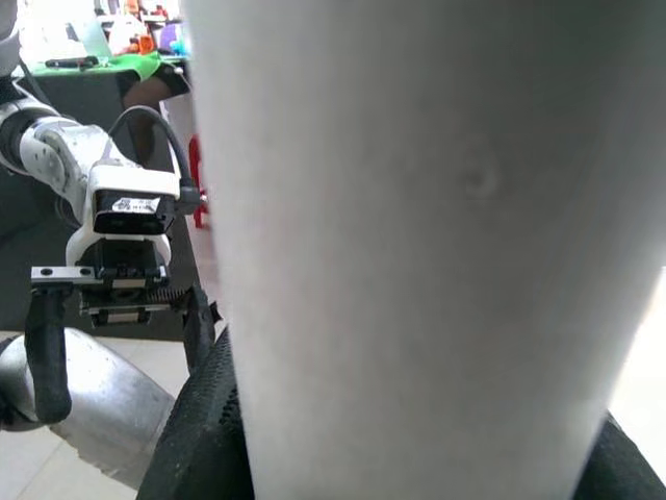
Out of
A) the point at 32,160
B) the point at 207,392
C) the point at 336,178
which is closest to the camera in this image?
the point at 336,178

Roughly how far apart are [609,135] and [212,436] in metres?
0.06

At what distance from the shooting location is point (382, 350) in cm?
5.0

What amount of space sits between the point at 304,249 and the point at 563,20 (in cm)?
3.3

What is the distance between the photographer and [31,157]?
0.32 m

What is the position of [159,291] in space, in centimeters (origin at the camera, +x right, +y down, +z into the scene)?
(-11.1, 3.0, 27.0)

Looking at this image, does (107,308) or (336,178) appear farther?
(107,308)

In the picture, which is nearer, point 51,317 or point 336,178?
point 336,178

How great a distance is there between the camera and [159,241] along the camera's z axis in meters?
0.27

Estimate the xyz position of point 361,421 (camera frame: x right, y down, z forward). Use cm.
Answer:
(0.4, 2.3, 5.4)

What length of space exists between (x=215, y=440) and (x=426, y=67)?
56 mm

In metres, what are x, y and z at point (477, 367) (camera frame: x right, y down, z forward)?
(0.017, 0.014, 0.049)

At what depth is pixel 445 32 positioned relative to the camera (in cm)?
3.7

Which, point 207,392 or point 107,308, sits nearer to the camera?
point 207,392

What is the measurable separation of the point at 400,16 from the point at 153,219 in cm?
22.8

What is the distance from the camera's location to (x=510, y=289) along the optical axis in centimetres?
4.5

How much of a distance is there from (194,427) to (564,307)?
0.05m

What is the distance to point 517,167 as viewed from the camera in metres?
0.04

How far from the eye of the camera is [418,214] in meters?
0.04

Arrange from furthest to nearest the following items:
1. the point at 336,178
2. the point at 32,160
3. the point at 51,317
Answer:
the point at 32,160 → the point at 51,317 → the point at 336,178

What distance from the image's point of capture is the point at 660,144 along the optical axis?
4.1 cm

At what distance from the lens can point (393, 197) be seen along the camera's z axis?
0.04 meters

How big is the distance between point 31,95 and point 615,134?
1.404 ft
